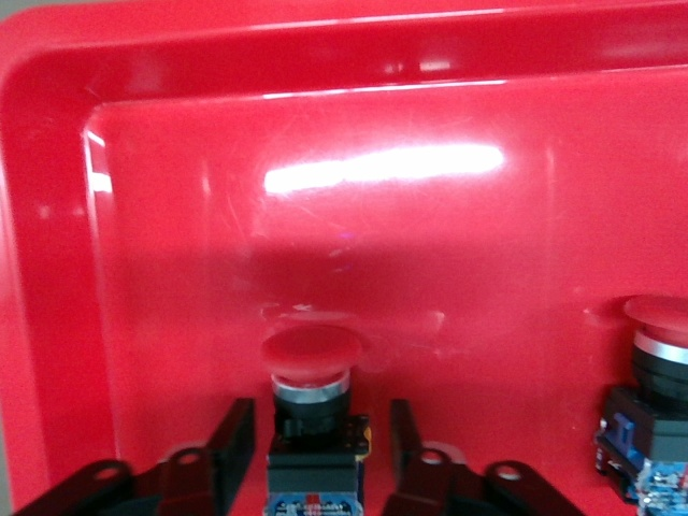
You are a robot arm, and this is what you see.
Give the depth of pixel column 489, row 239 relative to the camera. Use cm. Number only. 16.6
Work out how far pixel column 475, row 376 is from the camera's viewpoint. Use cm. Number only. 17.2
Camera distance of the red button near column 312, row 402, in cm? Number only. 14.5
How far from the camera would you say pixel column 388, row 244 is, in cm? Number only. 16.7
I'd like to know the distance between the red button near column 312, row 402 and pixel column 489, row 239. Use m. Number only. 0.093
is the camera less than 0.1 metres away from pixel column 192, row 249 no
